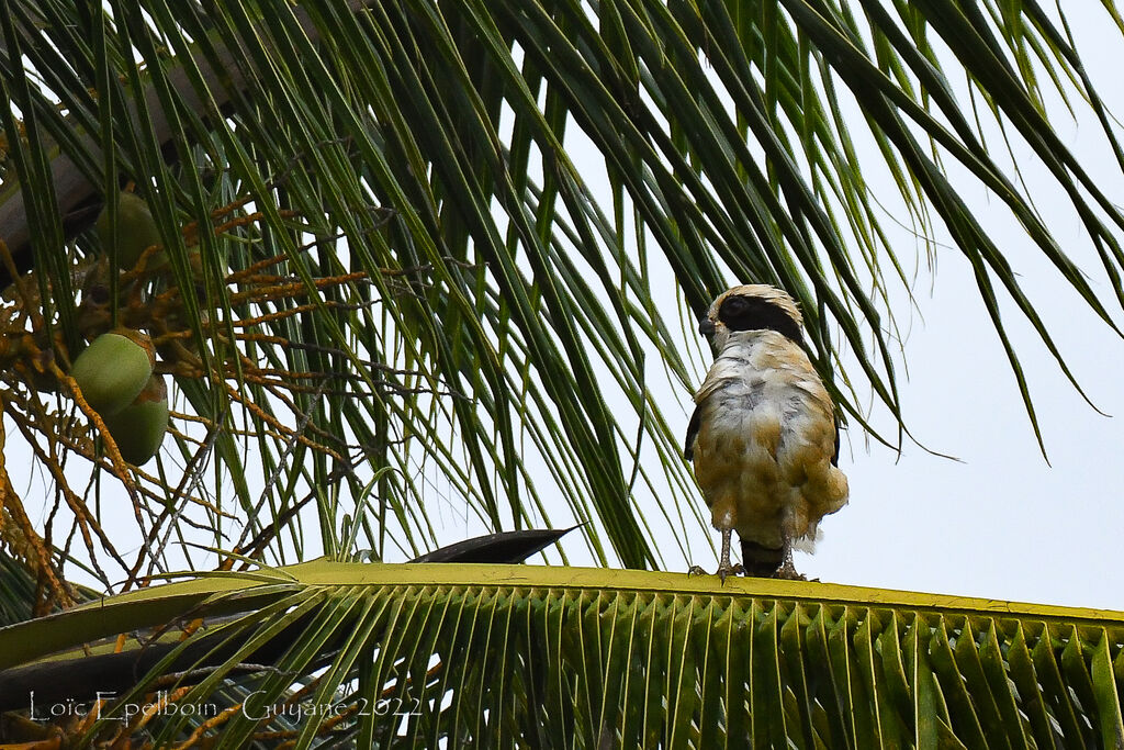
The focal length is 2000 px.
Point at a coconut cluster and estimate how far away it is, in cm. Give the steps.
Location: (126, 349)
Edges: (126, 192), (126, 460)
Size in pixels = 460 - 192 = 268 px
True size ≈ 29.8 cm
Depth = focal length * true size / size in pixels = 2000 * 29.8 / 268 = 222.4 cm
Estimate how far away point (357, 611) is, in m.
2.039
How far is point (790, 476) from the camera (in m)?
2.438
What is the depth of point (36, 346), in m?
2.181
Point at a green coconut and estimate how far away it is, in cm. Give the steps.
Location: (142, 423)
Edges: (126, 460), (160, 376)
Size in pixels = sqrt((160 - 126)^2 + (460 - 376)^2) = 91 px
True size ≈ 10.4 cm
Depth = focal length * true size / size in pixels = 2000 * 10.4 / 91 = 228.6 cm
